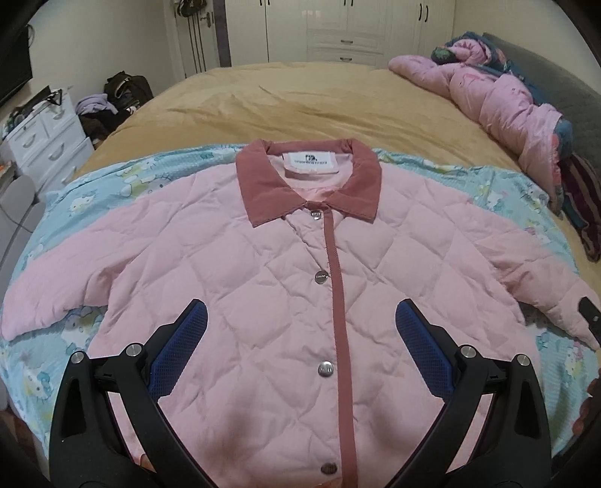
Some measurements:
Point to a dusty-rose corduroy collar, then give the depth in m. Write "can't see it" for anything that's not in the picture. (354, 199), 0.313 m
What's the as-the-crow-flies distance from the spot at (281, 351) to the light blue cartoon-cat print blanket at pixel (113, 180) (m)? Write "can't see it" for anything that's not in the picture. roughly 0.518 m
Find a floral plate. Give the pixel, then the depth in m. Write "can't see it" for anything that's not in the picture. can't see it
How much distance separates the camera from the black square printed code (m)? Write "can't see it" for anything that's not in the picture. can't see it
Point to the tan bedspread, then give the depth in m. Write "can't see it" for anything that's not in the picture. (301, 101), 0.626 m
